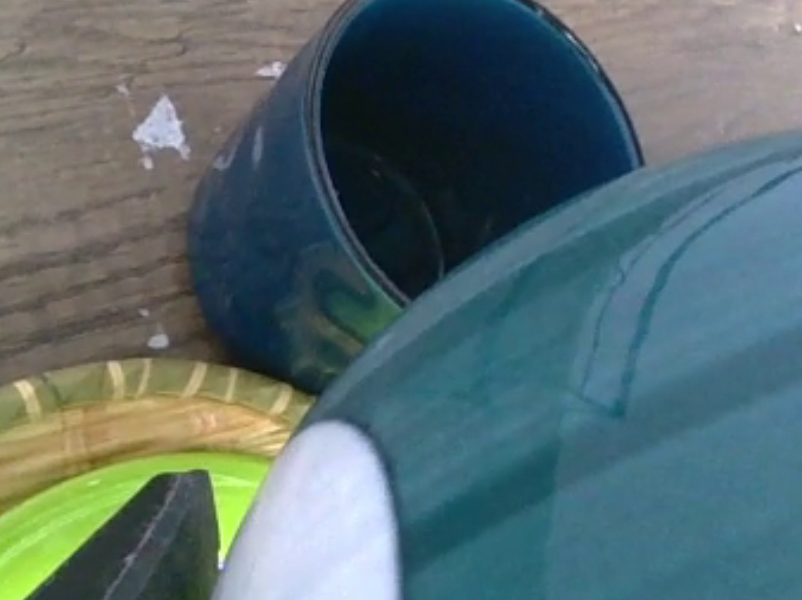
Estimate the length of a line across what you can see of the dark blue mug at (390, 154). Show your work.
Physical size ≈ 11.2 cm
Opposite edges: (195, 292), (568, 30)
Size in pixels = sqrt((568 - 195)^2 + (292 - 30)^2) = 456 px
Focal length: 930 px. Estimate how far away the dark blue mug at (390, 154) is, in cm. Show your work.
Depth = focal length * physical size / size in pixels = 930 * 11.2 / 456 = 22.8 cm
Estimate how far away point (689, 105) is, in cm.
37.8
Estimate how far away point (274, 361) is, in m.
0.22
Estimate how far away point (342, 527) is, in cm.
7.1
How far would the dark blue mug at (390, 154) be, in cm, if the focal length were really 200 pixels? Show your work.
Depth = focal length * physical size / size in pixels = 200 * 11.2 / 456 = 4.9 cm
